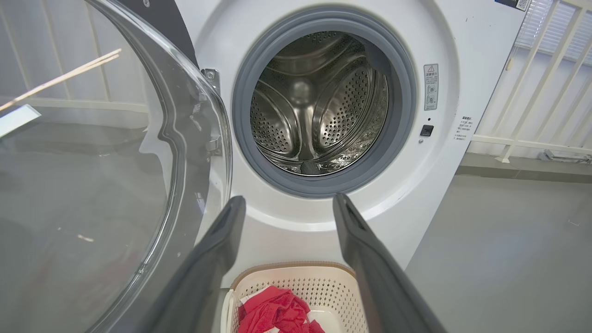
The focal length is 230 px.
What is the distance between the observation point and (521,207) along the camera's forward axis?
1.060 meters

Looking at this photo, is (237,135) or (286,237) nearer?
(237,135)

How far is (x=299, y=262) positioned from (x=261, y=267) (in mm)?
89

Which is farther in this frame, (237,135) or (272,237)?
(272,237)

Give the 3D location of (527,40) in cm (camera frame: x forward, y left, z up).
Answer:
(110.8, -119.3, 61.4)

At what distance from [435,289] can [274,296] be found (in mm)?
482

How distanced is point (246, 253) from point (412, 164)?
1.316 feet

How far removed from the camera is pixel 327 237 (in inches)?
20.44

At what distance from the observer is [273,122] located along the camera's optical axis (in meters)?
0.707

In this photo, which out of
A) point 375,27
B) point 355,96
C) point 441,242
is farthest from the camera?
point 441,242

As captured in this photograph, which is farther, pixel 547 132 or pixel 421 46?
pixel 547 132

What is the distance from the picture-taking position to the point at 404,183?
1.595ft

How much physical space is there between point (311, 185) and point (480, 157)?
1399 mm

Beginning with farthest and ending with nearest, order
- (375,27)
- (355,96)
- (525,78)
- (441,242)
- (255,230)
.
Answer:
(525,78) > (441,242) > (355,96) > (255,230) > (375,27)

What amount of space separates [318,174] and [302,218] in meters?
0.102

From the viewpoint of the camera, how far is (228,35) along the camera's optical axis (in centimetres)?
32.2

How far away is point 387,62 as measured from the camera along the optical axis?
0.375m

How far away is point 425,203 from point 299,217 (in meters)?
0.276

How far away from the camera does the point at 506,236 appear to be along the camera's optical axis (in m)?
0.876

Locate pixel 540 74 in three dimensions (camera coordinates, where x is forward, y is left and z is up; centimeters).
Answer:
(117.1, -132.9, 46.6)

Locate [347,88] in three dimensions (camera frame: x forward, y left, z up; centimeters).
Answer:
(66.5, -15.4, 20.8)

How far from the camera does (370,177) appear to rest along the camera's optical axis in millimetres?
478

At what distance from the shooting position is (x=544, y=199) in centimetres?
114.1
